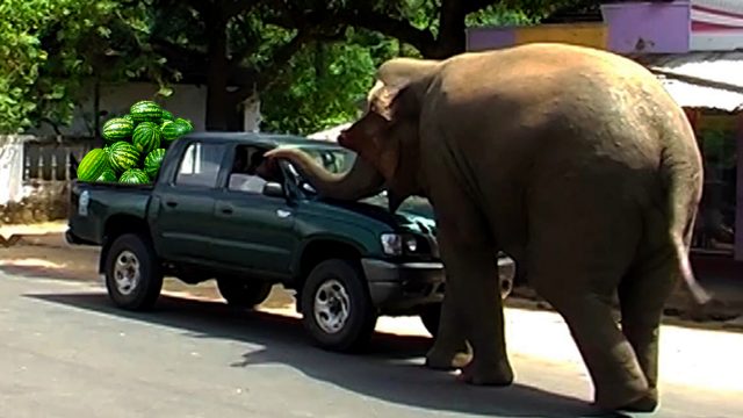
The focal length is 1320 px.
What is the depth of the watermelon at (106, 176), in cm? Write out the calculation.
Endpoints: (95, 179), (117, 179)
Actual size ≈ 30.8 cm
Size in pixels = 117 - 95 = 22 px
Distance from the camera = focal length · actual size / size in pixels = 1320 · 30.8 / 22 = 1848.0 cm
